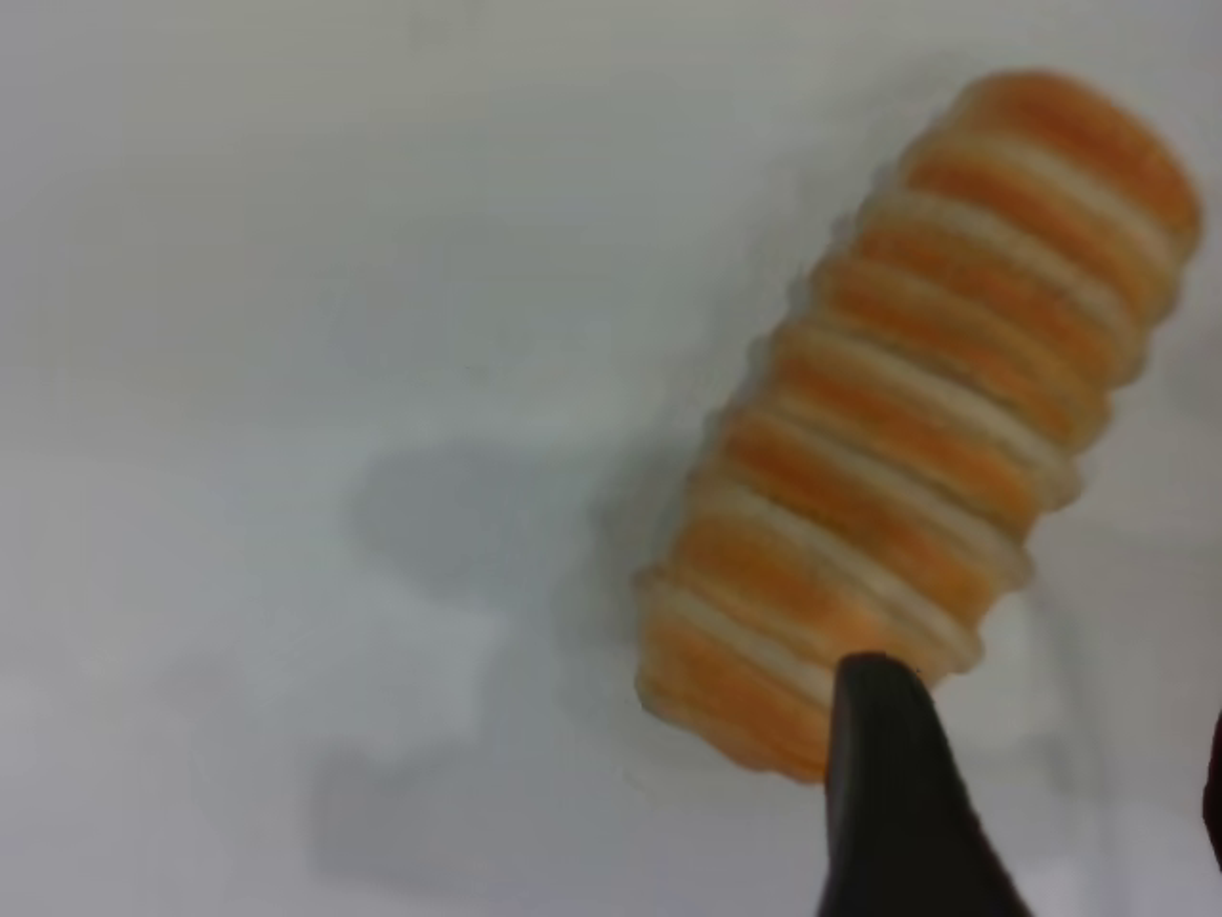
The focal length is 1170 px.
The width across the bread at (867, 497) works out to 6.1 cm.
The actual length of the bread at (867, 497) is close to 14.3 cm.
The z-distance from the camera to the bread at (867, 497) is 20.9 cm.
